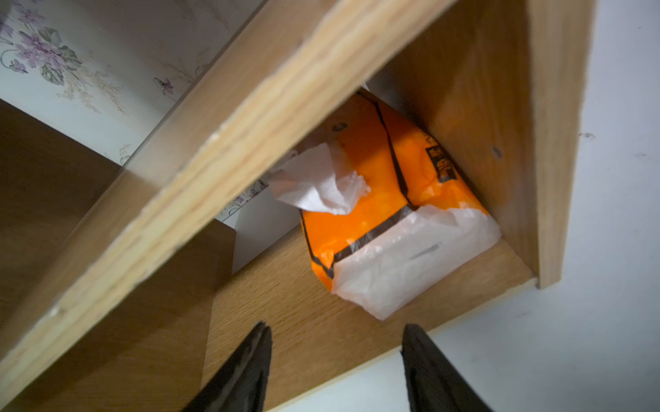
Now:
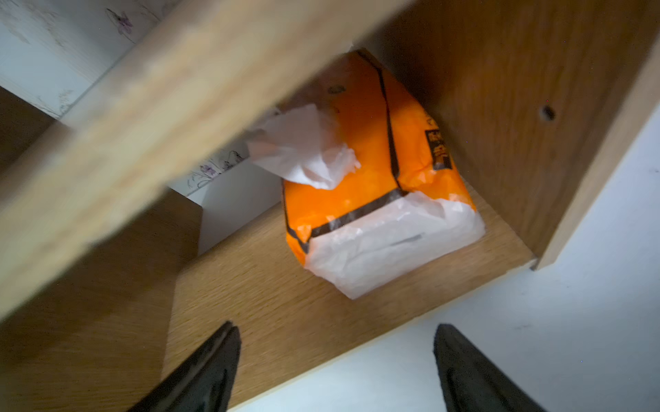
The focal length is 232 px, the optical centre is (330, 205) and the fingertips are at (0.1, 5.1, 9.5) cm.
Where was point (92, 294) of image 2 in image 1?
[147, 310]
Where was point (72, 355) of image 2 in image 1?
[132, 362]
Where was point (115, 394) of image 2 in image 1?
[164, 398]
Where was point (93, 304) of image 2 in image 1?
[148, 318]
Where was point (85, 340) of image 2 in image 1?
[142, 349]
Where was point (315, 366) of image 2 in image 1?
[328, 380]
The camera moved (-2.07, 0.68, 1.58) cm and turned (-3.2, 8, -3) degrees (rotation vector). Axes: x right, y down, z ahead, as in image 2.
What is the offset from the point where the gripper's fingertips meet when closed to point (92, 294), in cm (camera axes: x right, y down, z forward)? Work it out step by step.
Match in image 1: (147, 310)
Lens distortion: small
With the camera's turn undone = (147, 310) rotated by (3.2, -8, 3) degrees = (87, 296)
Disparity in x = 87 − 92 = -5 px, too small to triangulate
Depth ≈ 18.9 cm
Right of the camera ≈ -19.5 cm
Down from the camera ≈ 6.8 cm
From the fingertips = (right, down, depth) − fingertips = (-19.5, 6.8, 18.9) − (0.1, 5.1, 9.5) = (-19.6, 1.7, 9.4) cm
Between the fingers? no
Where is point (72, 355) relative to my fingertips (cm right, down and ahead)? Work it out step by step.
Match in image 1: (132, 362)
Lens distortion: small
With the camera's turn undone = (132, 362) rotated by (3.2, -8, 3) degrees = (68, 352)
Disparity in x = 68 − 72 = -4 px, too small to triangulate
Depth ≈ 16.4 cm
Right of the camera ≈ -18.3 cm
Down from the camera ≈ 10.0 cm
From the fingertips = (right, down, depth) − fingertips = (-18.3, 10.0, 16.4) − (0.1, 5.1, 9.5) = (-18.4, 4.9, 6.9) cm
Between the fingers? no
